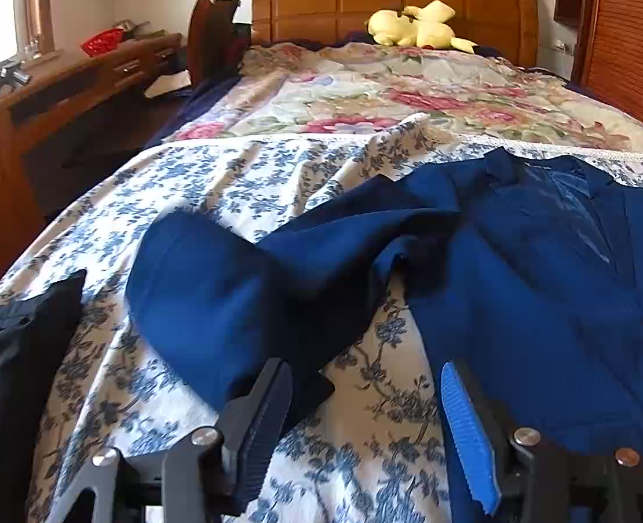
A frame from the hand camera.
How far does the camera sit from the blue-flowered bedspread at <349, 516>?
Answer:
Approx. 15.8 centimetres.
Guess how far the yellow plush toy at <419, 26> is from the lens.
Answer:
Approx. 128.8 centimetres.
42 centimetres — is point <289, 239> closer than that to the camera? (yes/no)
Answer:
Yes.
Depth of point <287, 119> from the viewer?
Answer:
Approx. 71.2 centimetres.
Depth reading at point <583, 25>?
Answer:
Approx. 101.1 centimetres.
